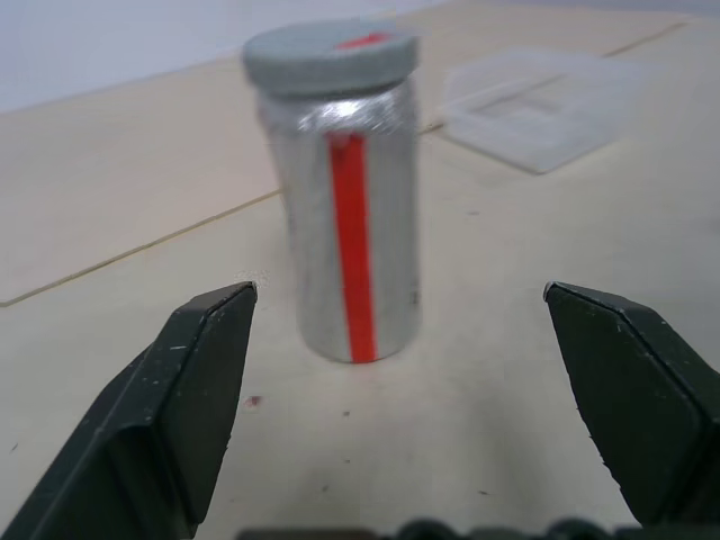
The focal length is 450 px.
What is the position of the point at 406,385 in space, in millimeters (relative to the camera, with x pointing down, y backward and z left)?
(41, -159, -18)

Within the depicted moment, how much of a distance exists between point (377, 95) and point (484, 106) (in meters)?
0.254

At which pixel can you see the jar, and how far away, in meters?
(350,215), 0.128 meters

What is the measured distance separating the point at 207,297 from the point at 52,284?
0.568 feet

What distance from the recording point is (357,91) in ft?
0.357

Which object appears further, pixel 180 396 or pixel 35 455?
pixel 35 455

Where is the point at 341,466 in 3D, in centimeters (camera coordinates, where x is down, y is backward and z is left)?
(6.1, -13.7, 0.5)

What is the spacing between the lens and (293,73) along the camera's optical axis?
106 millimetres

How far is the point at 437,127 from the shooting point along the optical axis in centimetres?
32.7

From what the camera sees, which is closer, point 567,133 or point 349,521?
point 349,521

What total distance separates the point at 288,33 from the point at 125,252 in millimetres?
160

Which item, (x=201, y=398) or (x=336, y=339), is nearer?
(x=201, y=398)

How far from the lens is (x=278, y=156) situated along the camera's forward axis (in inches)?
4.96

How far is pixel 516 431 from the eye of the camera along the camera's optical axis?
5.50 inches

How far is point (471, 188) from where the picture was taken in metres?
0.261

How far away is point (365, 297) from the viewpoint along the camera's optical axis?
5.79 inches

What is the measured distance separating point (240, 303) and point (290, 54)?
0.198 feet

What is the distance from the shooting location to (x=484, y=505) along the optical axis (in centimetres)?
12.3
